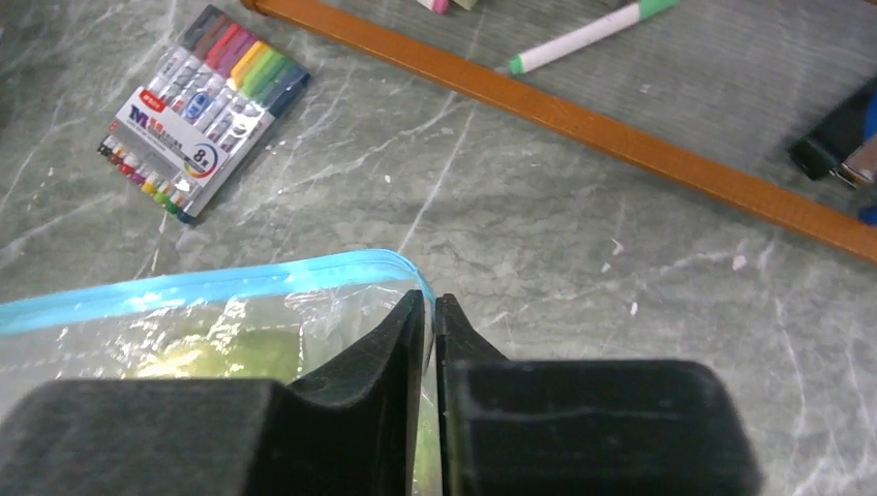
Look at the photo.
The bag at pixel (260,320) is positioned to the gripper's left.
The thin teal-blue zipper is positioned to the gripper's left.
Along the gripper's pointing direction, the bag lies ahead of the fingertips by 7.7 cm.
